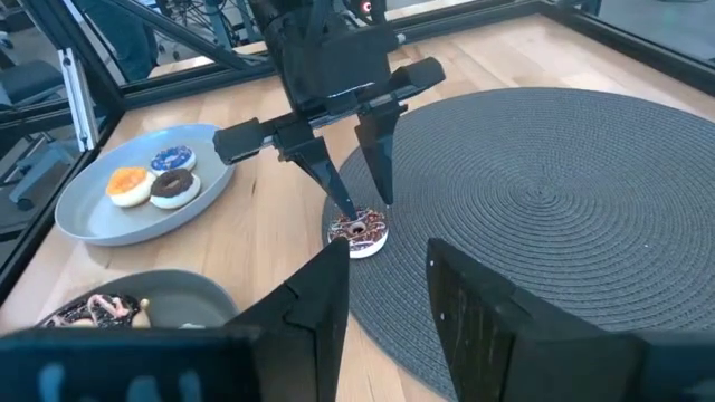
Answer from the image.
gripper pushed 10 centimeters where it points... still short of the grey plate seen at (103, 223)? Yes
How far into the scene is the small donut seen at (177, 156), counting from the camera, in cm? Roughly 40.6 centimeters from the viewpoint.
